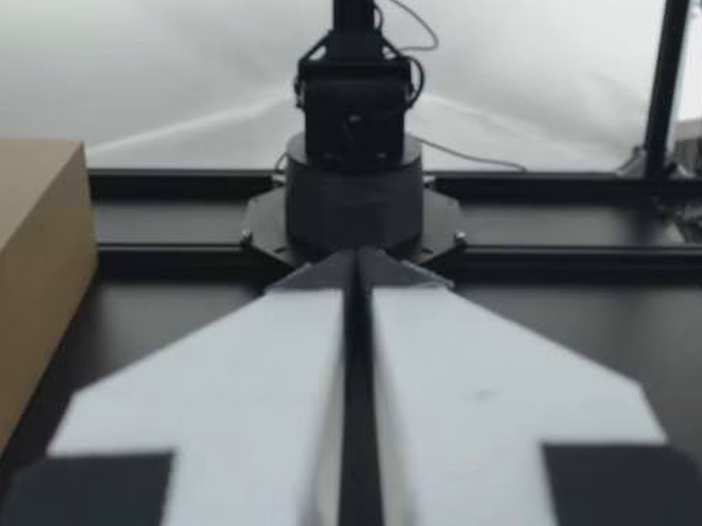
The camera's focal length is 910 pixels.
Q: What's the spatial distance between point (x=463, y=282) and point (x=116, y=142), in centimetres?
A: About 44.2 centimetres.
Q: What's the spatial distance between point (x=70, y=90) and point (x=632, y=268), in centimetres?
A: About 59.4 centimetres.
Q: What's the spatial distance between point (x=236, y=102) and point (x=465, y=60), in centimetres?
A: About 26.0 centimetres.
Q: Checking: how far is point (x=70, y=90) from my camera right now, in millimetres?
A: About 956 millimetres.
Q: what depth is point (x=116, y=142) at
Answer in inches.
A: About 39.4 inches.
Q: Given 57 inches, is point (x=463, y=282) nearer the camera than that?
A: Yes.
